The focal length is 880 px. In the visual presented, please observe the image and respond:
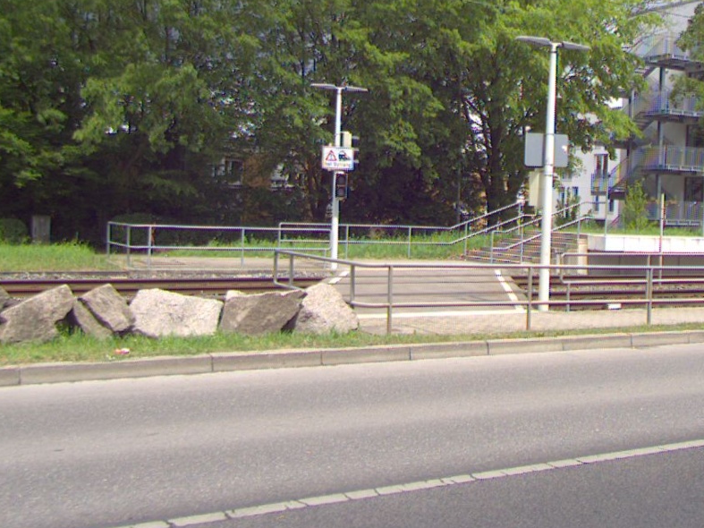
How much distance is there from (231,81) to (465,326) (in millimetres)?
28401

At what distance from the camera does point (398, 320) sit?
11.2m

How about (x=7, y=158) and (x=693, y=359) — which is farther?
(x=7, y=158)

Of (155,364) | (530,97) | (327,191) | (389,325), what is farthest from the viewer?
(327,191)

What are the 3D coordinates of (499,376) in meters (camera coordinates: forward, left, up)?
(8.11, -1.35, -0.98)

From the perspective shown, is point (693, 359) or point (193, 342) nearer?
point (193, 342)

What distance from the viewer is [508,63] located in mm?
34087

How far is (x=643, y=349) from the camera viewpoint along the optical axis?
9.93 m

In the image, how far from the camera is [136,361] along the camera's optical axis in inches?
316

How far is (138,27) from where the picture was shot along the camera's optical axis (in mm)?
27138

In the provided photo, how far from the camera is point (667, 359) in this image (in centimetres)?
931

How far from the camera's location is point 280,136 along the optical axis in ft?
124

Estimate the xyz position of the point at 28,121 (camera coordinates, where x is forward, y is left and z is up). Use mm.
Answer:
(30705, 11262, 4801)

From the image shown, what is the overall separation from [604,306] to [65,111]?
22.8 meters

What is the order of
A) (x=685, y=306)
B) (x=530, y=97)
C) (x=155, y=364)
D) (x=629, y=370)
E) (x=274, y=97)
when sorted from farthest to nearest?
(x=530, y=97) > (x=274, y=97) > (x=685, y=306) > (x=629, y=370) > (x=155, y=364)

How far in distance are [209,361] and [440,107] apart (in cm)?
2848

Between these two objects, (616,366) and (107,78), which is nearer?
(616,366)

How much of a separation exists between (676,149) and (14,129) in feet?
125

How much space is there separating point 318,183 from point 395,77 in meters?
6.60

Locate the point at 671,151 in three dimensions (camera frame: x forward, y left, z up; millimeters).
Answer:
(52710, -19334, 6524)

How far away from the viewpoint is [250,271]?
61.0 ft

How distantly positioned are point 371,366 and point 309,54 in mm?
26442

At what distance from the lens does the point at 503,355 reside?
9.26 m
